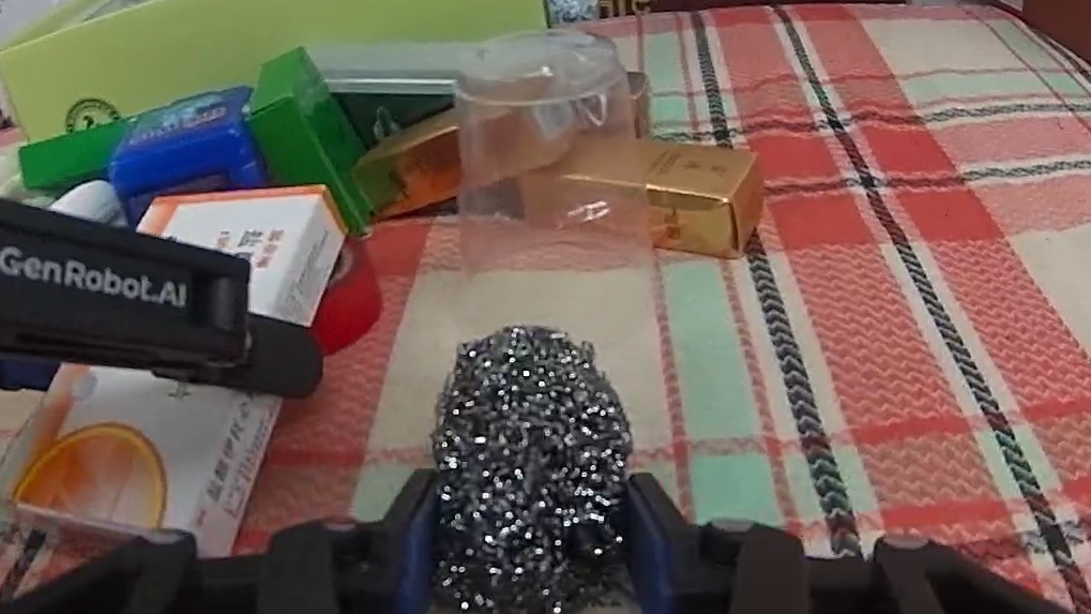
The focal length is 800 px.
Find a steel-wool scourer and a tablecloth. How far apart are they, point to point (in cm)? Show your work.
Steel-wool scourer: at (532, 472), depth: about 13.3 cm
Tablecloth: at (1008, 268), depth: about 22.6 cm
Gap in the image plane: about 16.0 cm
Depth gap = 22.6 - 13.3 = 9.3 cm
Total distance = sqrt(gap in the image plane^2 + depth gap^2) = sqrt(16.0^2 + 9.3^2) = 18.5 cm
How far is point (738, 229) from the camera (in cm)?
24.5
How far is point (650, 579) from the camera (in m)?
0.106
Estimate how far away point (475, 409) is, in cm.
14.3
